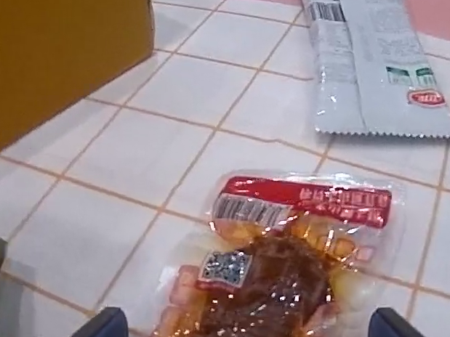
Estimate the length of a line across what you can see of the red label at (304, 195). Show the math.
Actual size ≈ 5.9 cm
Edge pixels: (226, 183), (390, 210)
Apparent size = √((390 − 226)² + (210 − 183)²) = 166 px
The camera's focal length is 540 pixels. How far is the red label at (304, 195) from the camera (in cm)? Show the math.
Distance = focal length × actual size / apparent size = 540 × 5.9 / 166 = 19.2 cm
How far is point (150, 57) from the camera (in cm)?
26.6
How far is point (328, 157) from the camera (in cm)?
21.2
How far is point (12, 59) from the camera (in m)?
0.203
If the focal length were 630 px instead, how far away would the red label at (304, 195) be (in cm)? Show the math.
Distance = focal length × actual size / apparent size = 630 × 5.9 / 166 = 22.4 cm
